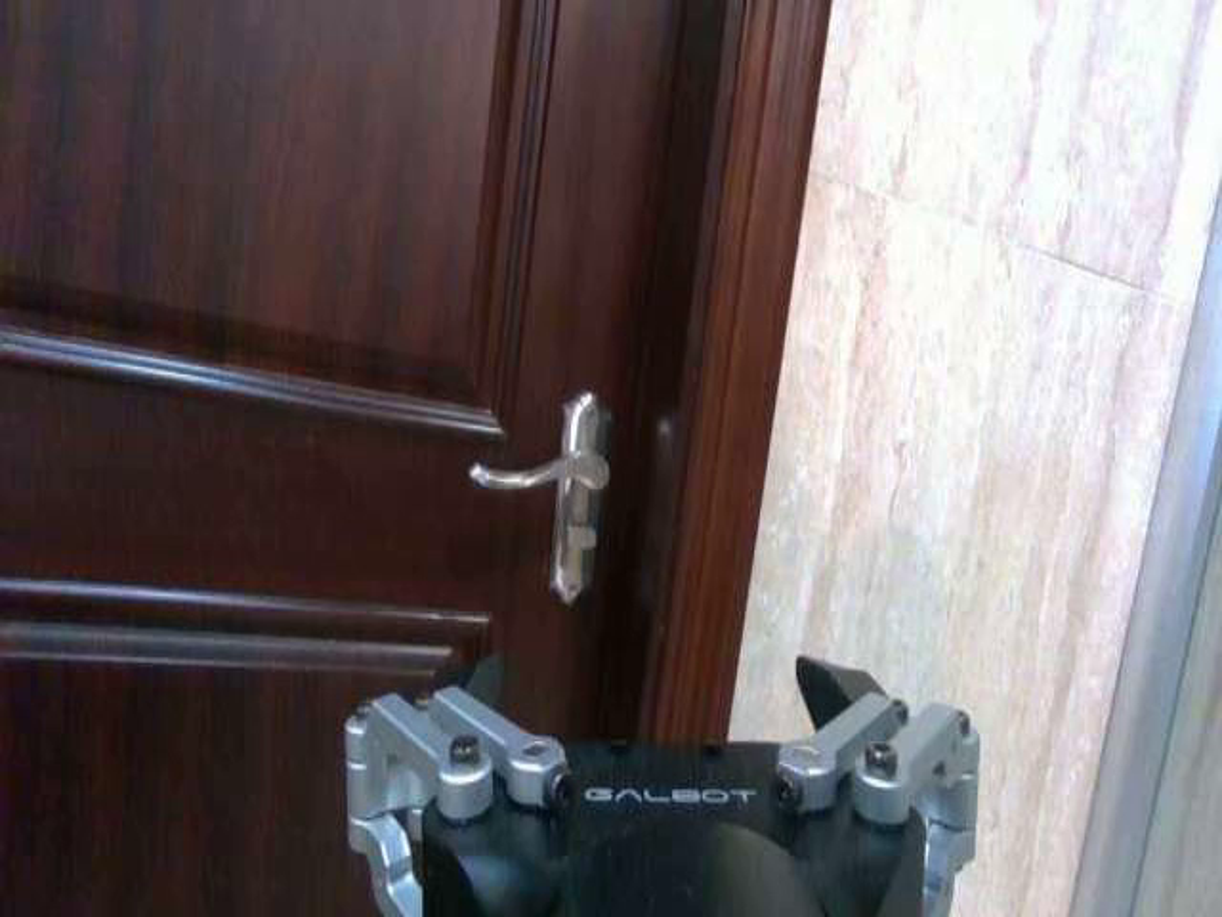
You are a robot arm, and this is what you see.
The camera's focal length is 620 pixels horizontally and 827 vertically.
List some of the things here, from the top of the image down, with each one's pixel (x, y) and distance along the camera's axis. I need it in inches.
1. dark brown wooden door: [275, 276]; 18.8 in
2. silver metal door handle: [581, 470]; 20.5 in

